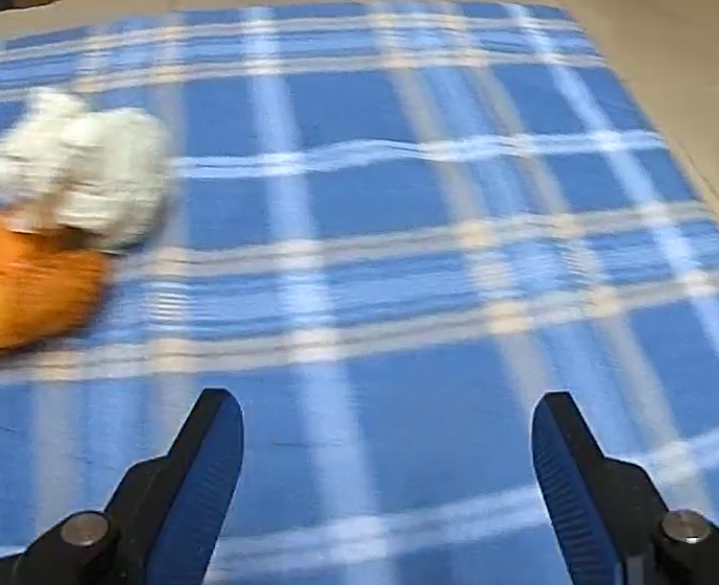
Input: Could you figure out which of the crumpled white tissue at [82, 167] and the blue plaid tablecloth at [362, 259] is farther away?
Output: blue plaid tablecloth
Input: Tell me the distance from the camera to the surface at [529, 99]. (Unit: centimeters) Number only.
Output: 29.2
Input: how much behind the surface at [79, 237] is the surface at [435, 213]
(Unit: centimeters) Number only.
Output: 3.9
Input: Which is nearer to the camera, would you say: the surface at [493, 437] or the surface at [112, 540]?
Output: surface at [112, 540]
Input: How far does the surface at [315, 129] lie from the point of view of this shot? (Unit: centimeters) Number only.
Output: 26.7
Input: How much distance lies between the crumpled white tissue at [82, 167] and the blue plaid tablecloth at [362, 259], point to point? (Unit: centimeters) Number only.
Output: 10.2
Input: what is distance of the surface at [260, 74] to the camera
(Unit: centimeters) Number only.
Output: 28.7
